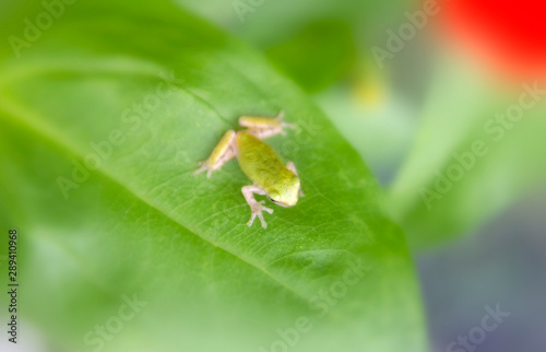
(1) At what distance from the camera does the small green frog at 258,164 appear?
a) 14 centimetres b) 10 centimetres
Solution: a
